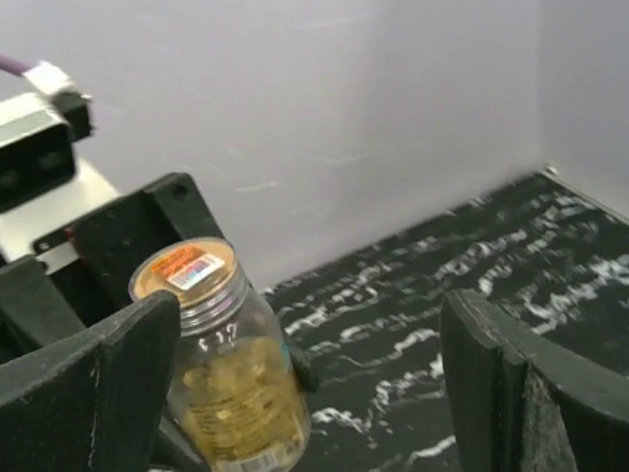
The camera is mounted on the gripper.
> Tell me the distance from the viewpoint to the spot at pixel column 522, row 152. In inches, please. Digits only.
37.4
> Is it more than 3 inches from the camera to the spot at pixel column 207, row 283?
Yep
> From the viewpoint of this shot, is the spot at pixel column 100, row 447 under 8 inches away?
Yep
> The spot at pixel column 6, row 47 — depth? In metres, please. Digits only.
0.612
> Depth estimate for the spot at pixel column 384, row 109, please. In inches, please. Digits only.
31.9
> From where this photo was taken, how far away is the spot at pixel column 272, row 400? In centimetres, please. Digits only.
22.0
